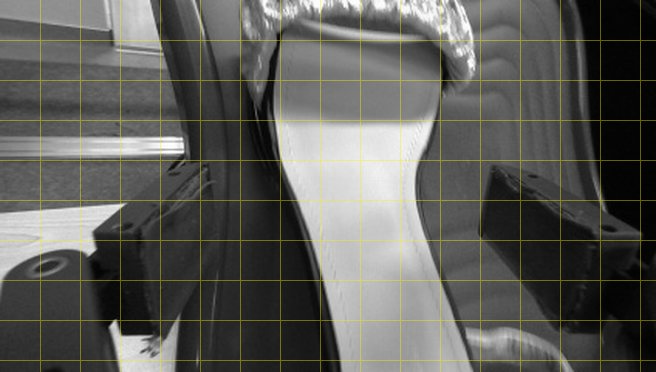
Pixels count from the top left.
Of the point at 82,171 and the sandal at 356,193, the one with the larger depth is the point at 82,171.
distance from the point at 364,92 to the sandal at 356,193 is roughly 42 millimeters
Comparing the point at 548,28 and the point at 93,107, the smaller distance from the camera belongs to the point at 548,28.
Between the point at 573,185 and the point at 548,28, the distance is 113 millimeters.
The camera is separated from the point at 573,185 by 236 millimeters.
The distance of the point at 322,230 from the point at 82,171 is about 1316 millimeters.
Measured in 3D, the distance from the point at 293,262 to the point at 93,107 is 1463 millimeters.
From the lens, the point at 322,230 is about 105 millimeters away.
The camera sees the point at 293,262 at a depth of 130 millimeters.
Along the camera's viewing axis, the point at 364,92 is 129 millimeters out.
